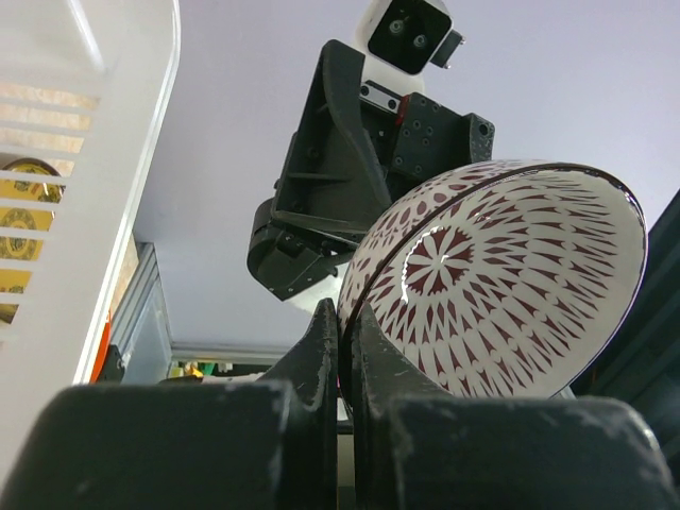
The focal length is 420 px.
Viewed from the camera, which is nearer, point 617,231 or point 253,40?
point 617,231

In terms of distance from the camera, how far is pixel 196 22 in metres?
0.526

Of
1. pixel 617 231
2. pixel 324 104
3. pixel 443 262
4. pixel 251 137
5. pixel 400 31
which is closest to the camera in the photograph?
pixel 617 231

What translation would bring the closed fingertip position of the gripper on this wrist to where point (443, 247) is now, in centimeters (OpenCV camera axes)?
(4.0, -2.3, 2.6)

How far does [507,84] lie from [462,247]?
1.702 ft

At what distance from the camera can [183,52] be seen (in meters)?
0.547

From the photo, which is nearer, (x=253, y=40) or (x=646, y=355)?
(x=253, y=40)

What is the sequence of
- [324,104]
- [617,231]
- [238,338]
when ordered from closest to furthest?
[617,231], [324,104], [238,338]

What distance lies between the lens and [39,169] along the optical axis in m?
0.386

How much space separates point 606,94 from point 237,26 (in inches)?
21.25

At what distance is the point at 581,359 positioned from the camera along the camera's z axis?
16.6cm

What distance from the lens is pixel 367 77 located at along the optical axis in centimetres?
25.5

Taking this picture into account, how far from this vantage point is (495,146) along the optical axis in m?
0.657

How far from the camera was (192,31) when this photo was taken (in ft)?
1.747

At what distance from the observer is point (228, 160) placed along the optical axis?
65.6 centimetres

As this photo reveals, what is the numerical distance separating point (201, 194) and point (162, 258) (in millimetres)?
173

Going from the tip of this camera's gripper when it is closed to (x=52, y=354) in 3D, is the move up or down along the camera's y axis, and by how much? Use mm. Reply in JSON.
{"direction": "down", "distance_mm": 32}

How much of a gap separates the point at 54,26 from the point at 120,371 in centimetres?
50.7

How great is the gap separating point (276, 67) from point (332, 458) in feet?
1.939

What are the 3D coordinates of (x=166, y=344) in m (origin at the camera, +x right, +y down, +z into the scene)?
(-0.386, 0.192, 0.890)

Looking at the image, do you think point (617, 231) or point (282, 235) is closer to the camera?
point (617, 231)

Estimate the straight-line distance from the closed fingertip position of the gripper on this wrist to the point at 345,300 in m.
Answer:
0.022

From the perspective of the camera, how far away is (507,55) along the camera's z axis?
56.9 cm

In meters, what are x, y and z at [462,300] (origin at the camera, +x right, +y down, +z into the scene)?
(0.052, 0.020, 0.183)

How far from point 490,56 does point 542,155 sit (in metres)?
0.197

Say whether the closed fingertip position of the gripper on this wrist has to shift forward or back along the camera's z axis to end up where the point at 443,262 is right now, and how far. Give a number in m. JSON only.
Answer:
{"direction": "forward", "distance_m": 0.030}

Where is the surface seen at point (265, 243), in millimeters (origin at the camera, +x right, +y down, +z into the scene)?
(-65, -10, 334)
